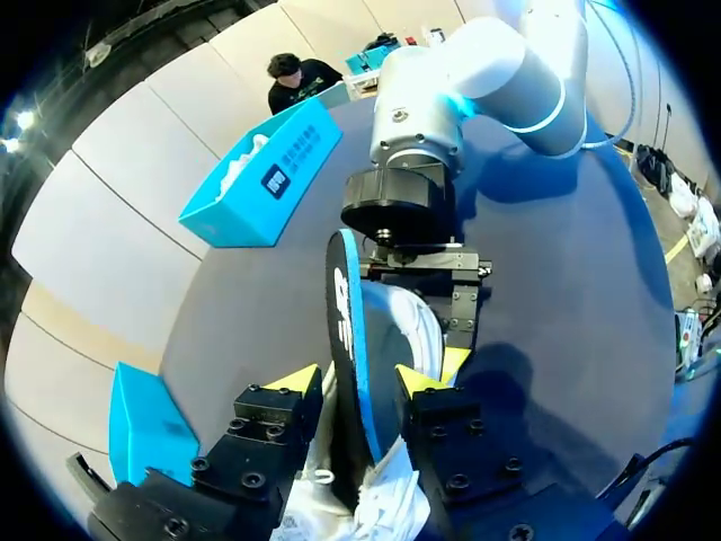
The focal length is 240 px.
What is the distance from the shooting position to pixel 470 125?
36.3cm

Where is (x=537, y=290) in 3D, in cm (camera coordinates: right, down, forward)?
(18.3, 1.5, 19.3)

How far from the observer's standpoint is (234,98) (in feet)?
4.925

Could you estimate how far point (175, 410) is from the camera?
32.9cm

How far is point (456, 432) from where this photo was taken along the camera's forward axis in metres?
0.063

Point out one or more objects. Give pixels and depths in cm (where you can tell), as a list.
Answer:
- shoe (415,329): 14.0 cm
- blue-and-black insole (344,304)

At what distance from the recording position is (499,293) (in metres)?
0.213

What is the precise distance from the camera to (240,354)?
334 mm

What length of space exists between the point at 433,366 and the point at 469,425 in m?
0.082

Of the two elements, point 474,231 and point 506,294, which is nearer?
point 506,294

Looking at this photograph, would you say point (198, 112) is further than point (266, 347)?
Yes

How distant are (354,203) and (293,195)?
0.353 m

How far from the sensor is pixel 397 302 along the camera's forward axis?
143mm

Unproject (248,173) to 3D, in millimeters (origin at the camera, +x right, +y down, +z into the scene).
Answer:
(-191, -178, 354)

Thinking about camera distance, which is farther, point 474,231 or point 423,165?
point 474,231

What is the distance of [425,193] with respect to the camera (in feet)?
0.448

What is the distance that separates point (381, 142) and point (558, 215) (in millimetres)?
233

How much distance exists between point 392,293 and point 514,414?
16.2 cm
